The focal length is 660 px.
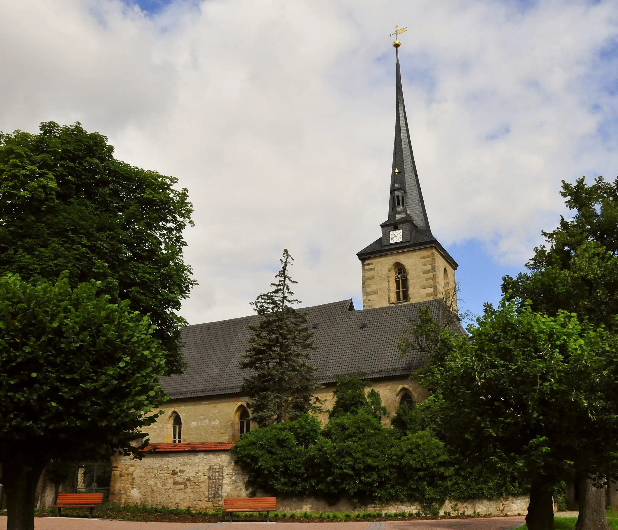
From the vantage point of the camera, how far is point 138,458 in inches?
574

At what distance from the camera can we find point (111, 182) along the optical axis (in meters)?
22.3

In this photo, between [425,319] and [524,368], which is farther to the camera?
[425,319]

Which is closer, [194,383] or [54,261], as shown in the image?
[54,261]

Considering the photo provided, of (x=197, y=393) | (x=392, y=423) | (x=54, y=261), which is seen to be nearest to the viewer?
(x=54, y=261)

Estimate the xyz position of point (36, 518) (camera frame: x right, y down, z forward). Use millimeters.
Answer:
(-8645, 8055, 21078)

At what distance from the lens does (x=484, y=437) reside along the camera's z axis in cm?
1323

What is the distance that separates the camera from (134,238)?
69.7ft

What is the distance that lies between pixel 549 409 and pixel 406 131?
129 ft

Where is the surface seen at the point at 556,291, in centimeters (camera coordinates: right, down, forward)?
(662, 72, 1777)

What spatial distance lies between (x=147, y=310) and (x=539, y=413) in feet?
42.4

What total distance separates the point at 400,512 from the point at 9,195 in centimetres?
1579

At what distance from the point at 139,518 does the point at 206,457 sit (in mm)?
3074

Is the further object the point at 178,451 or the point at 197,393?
the point at 197,393

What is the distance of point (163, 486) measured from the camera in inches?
918

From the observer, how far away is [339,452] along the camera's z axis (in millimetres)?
22094

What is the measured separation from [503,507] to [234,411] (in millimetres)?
16595

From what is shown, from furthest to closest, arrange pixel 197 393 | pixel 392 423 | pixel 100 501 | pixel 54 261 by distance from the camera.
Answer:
pixel 197 393 → pixel 392 423 → pixel 100 501 → pixel 54 261

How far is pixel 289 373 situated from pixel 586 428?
648 inches

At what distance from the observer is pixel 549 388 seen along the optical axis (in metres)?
12.5

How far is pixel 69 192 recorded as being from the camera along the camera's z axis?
69.6 feet

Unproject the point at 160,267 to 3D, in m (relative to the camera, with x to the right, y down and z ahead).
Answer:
(-4.92, 0.07, 22.03)

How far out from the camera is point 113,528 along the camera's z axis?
57.6 feet
